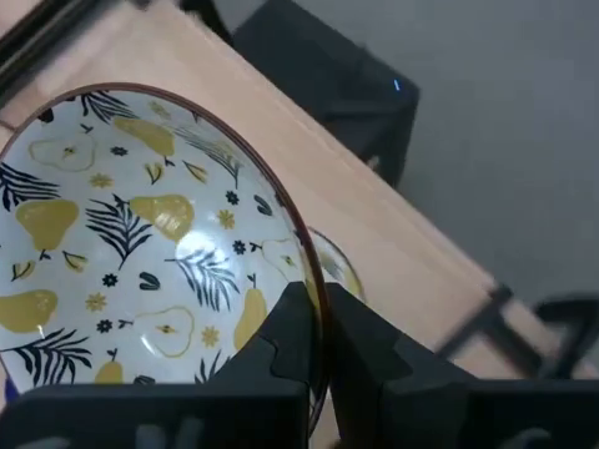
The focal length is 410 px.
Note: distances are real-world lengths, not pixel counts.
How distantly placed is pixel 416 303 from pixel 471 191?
1.087 meters

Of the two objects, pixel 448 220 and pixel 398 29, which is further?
pixel 398 29

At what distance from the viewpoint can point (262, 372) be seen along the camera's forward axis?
6.1cm

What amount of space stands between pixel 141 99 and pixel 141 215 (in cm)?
4.8

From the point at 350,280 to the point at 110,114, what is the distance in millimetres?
160

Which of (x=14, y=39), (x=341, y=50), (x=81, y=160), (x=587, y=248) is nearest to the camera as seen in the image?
(x=81, y=160)

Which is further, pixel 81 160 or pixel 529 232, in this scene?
pixel 529 232

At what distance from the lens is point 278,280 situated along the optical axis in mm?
127

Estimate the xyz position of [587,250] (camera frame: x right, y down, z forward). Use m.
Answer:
(0.800, 0.072, 1.170)

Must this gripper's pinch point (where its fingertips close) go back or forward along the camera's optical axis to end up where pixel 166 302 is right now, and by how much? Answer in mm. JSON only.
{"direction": "forward", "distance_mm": 38}

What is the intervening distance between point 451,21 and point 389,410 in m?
1.609

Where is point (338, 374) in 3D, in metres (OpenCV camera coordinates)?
(0.008, 0.031, 0.084)

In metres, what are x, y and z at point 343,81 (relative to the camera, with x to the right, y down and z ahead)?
(0.092, -0.302, 0.865)

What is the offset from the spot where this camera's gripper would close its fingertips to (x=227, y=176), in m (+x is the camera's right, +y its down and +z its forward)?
(-0.028, -0.035, 0.023)

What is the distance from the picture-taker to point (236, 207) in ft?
0.443

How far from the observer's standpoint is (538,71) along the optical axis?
131.8 centimetres

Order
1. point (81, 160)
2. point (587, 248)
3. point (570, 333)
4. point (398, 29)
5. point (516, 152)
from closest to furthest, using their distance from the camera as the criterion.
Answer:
point (81, 160), point (570, 333), point (587, 248), point (516, 152), point (398, 29)

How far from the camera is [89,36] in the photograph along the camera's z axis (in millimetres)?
586

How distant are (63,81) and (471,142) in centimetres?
113.7

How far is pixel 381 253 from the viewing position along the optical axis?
28.7 cm

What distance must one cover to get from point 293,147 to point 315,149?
0.056ft

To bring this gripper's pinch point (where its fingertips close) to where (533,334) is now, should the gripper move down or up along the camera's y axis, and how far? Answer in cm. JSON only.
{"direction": "down", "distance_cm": 8.4}

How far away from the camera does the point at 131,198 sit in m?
0.146

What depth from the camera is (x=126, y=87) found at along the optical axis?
0.369 feet

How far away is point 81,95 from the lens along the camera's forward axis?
4.74 inches

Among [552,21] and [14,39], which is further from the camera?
[552,21]

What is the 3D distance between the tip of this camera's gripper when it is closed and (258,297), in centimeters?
2.9
